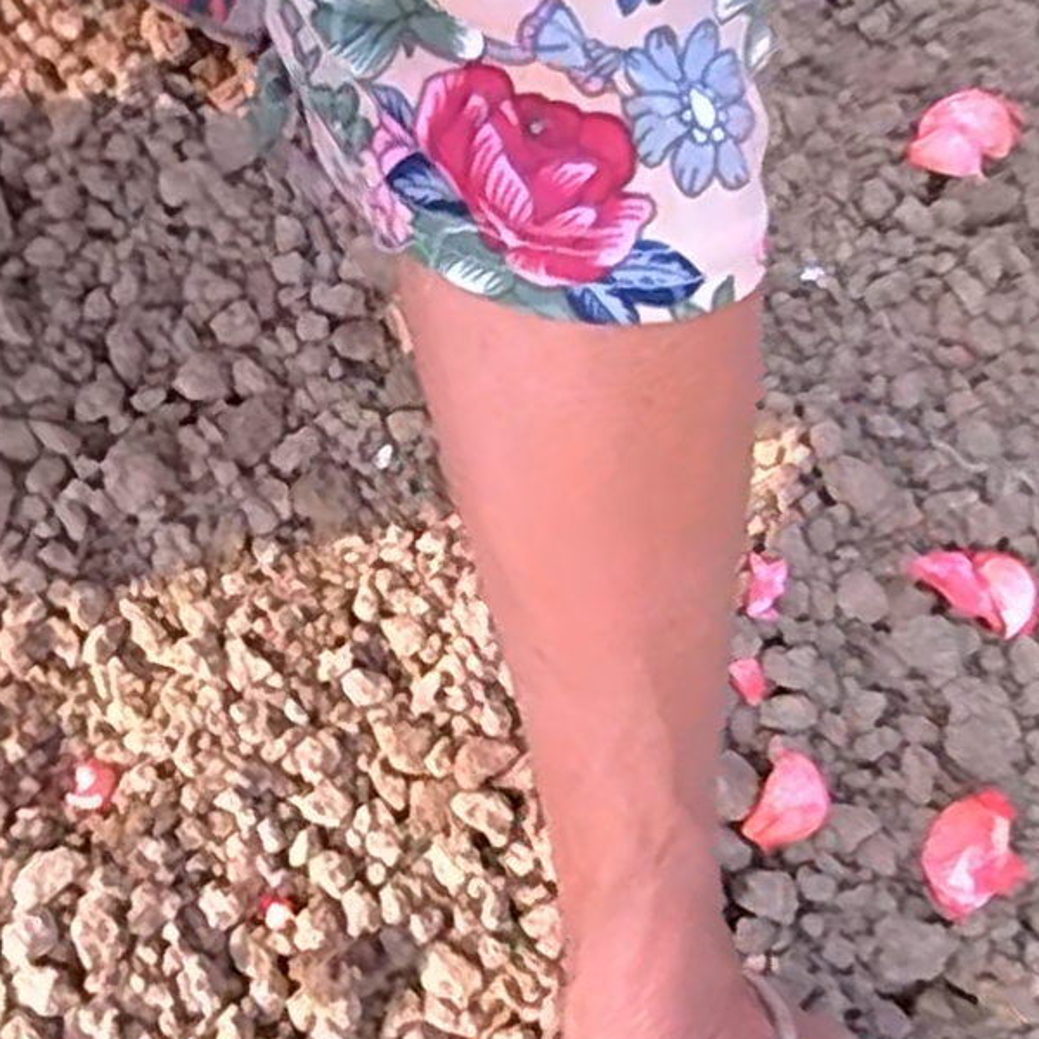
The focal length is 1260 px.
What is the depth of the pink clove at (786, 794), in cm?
39.7
